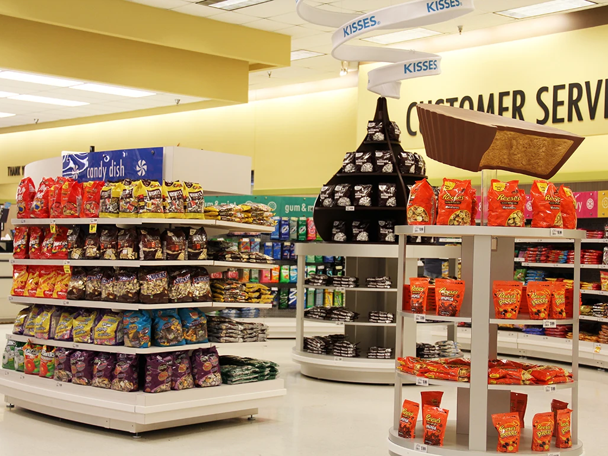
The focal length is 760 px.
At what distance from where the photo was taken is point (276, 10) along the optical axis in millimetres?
9439

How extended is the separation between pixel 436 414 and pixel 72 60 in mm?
7811

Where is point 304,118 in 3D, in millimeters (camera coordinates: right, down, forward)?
(6, -1982, 13727)

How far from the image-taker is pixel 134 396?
503cm

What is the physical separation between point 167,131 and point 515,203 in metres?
12.5

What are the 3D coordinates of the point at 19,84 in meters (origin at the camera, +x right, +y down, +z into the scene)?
(-4.78, -2.42, 12.79)

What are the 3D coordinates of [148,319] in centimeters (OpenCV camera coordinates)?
(-105, 61, 512)

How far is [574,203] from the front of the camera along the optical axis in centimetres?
407

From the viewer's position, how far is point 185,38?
9813 mm

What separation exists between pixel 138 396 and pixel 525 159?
9.48ft

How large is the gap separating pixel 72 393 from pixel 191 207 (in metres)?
1.56

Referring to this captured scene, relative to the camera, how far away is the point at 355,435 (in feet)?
17.5

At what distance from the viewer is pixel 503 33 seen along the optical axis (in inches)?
406

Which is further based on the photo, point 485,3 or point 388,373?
point 485,3

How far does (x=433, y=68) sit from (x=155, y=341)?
316 cm

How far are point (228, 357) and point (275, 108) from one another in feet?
29.2

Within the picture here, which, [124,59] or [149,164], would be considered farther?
[124,59]

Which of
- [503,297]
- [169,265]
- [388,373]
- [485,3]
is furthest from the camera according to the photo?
[485,3]

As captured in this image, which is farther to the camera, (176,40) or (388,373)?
(176,40)

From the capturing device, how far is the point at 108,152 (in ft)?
19.7

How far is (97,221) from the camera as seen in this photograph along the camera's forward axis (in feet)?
17.3

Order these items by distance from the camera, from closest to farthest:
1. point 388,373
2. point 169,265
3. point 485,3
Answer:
1. point 169,265
2. point 388,373
3. point 485,3

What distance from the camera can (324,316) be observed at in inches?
292
